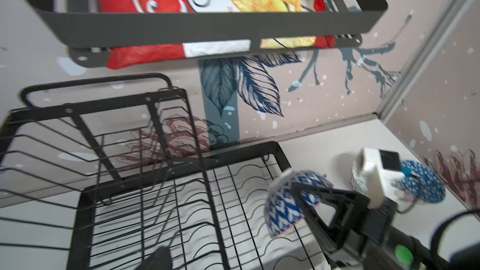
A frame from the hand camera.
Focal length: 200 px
In image coordinates, the dish rack located at x=91, y=31 lies on the following side of the gripper: left.
The correct sideways move for the gripper to line up with the blue geometric bowl located at x=282, y=213 is to the right.
The dish rack located at x=91, y=31 is the target; the vertical direction the blue geometric bowl located at x=282, y=213 needs to travel in the image is up.
